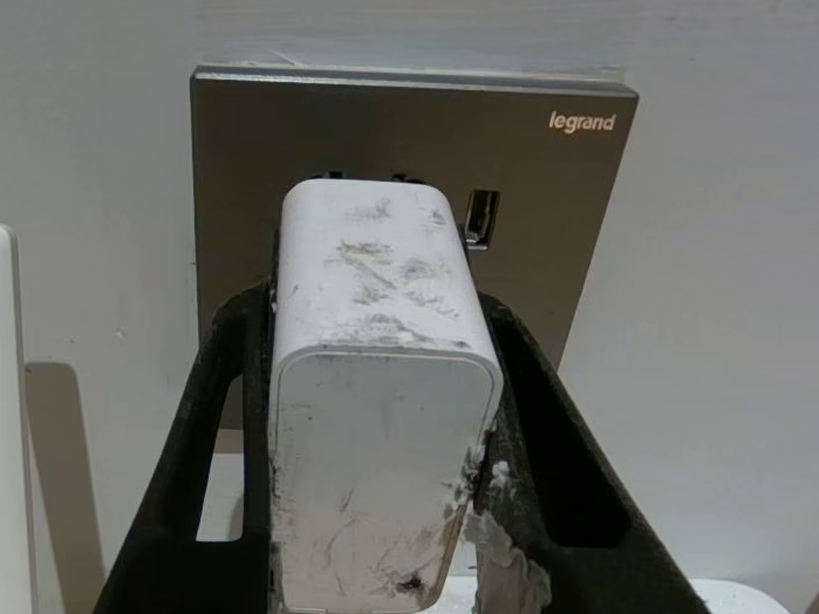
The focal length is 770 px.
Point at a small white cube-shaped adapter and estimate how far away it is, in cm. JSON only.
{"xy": [387, 381], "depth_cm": 9.7}
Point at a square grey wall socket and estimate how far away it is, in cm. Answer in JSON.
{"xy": [507, 138], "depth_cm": 15.4}
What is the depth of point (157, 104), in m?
0.157
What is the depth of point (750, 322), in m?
0.189
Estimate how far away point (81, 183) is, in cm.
16.6
